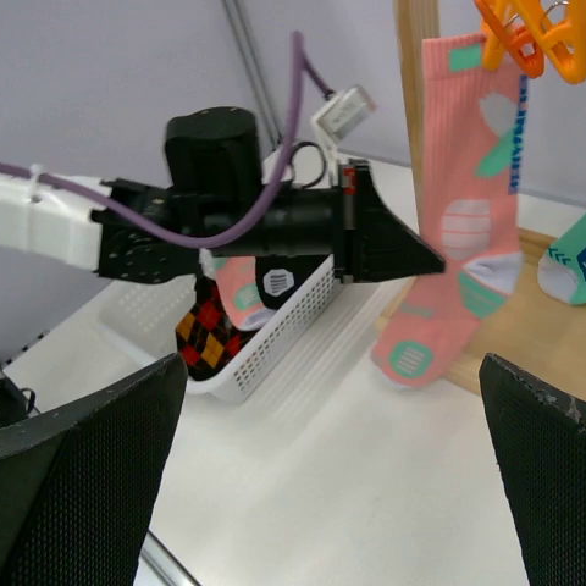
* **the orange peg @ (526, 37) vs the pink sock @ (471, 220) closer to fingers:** the orange peg
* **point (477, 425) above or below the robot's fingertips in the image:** below
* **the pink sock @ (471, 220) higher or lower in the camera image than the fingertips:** higher
